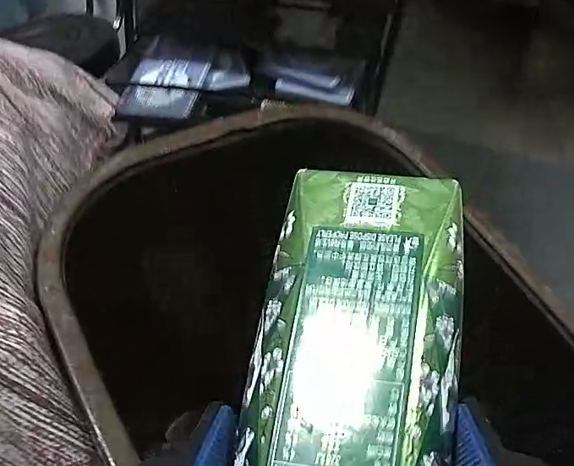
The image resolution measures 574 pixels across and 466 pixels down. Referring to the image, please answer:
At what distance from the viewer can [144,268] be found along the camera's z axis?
295 millimetres

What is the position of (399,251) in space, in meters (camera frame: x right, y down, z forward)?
(0.027, 0.005, 0.124)

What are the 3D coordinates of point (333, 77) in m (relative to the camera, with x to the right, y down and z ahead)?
(0.058, -0.206, 0.664)

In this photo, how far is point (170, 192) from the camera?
278 mm

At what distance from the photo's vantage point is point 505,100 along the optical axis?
67.39 inches

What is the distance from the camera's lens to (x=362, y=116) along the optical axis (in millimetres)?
299

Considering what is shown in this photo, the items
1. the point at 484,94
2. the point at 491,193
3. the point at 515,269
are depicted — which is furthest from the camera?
the point at 484,94

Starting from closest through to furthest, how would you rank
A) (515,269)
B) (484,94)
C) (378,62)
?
1. (515,269)
2. (378,62)
3. (484,94)

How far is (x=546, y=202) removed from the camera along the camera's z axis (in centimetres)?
132.8

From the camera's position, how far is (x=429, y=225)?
0.419 feet

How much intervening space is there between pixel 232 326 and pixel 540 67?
209.8cm

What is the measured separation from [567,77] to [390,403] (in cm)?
231.4

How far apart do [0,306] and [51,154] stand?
0.418 ft

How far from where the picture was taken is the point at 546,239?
122.3 centimetres

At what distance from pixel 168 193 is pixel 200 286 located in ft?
0.283

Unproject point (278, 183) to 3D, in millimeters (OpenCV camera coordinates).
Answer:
(-5, -30, 318)

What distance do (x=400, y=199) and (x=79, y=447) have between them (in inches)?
5.65

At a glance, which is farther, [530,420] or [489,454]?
[530,420]

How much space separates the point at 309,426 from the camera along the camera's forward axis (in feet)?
0.339

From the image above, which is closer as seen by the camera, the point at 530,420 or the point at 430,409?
the point at 430,409

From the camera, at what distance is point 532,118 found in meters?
1.642
